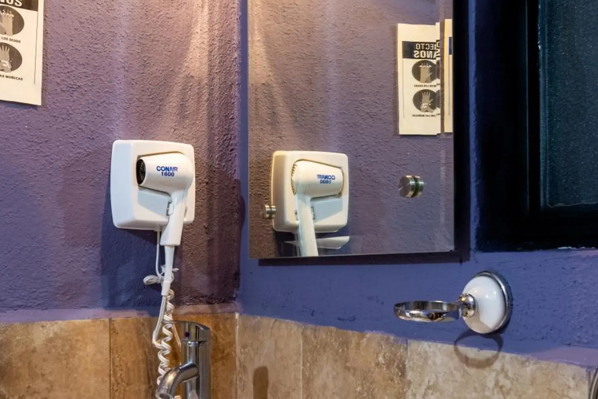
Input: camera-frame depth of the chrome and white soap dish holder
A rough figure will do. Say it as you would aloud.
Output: three feet
